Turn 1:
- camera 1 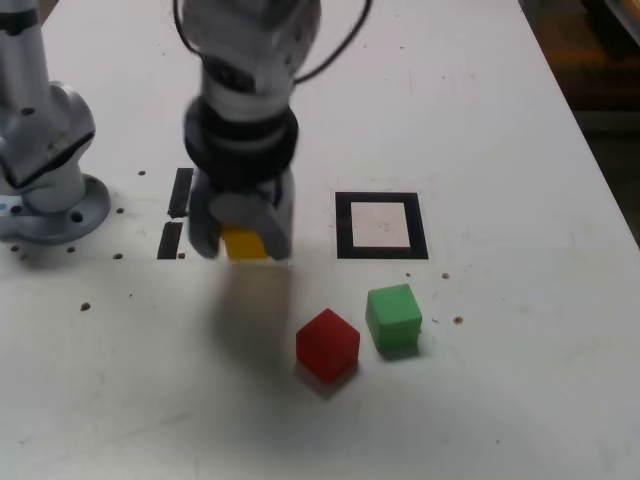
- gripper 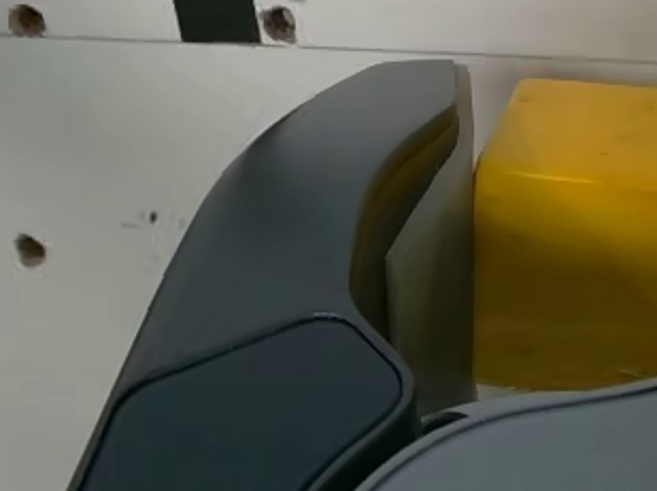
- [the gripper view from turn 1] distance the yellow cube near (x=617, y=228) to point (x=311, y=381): 5.7 cm
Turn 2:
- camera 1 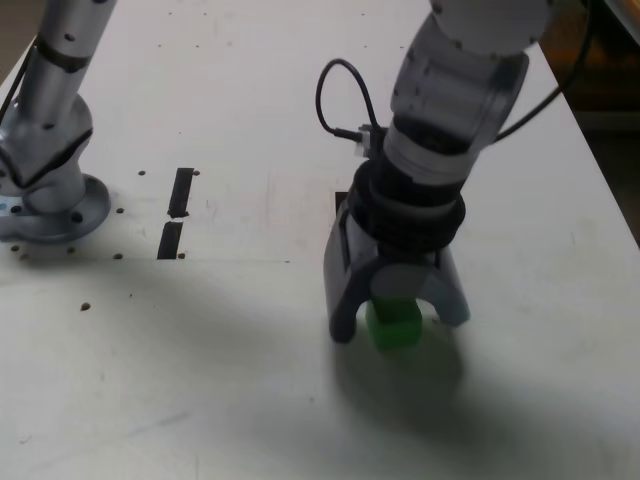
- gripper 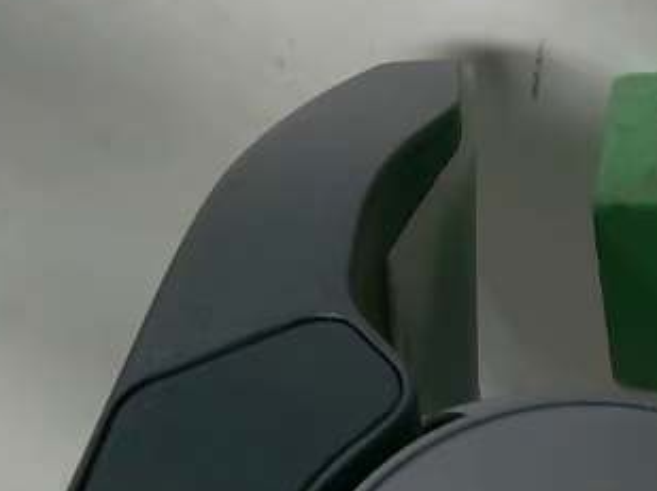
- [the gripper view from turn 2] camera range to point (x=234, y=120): 18.1 cm
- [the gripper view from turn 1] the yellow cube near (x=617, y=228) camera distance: 11.0 cm
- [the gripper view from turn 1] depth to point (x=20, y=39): 20.8 cm
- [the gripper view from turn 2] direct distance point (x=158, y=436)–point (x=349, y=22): 10.3 cm
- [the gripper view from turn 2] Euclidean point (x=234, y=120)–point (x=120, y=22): 3.0 cm
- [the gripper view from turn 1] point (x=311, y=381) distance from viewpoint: 7.3 cm
